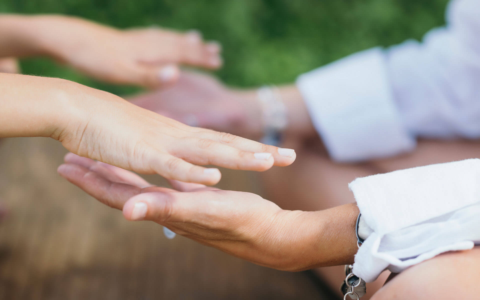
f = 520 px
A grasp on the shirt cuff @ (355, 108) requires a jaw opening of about 101 mm.
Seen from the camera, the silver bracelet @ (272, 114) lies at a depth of 519 mm.
